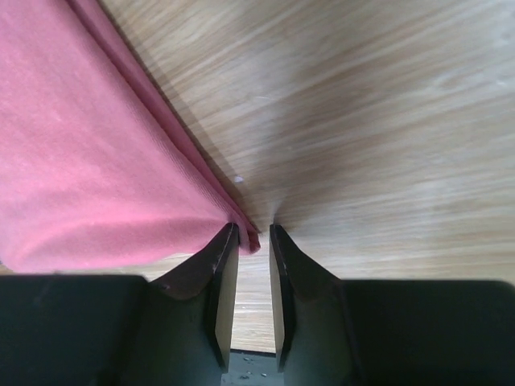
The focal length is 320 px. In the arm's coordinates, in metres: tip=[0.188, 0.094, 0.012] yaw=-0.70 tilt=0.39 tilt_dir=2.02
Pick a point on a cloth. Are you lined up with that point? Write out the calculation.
Cloth: at (108, 185)
Where the gripper would land: (255, 225)
Gap right in the image ~ -0.073 m
Gap up in the image ~ 0.012 m
Image right, in the arm's axes = (cos(yaw), sin(yaw)) = (cos(-0.70), sin(-0.70)) = (0.765, -0.644)
Image up, in the arm's axes = (-sin(yaw), cos(yaw)) = (0.644, 0.765)
Move = gap right * image right + gap up * image up = -0.073 * (0.765, -0.644) + 0.012 * (0.644, 0.765) = (-0.048, 0.056) m
Goal = tip + move = (0.188, 0.094) + (-0.048, 0.056) = (0.140, 0.150) m
Distance to move = sqrt((-0.048)**2 + 0.056**2) = 0.074 m
Lined up (within 0.02 m)? 0.074 >= 0.02, so no
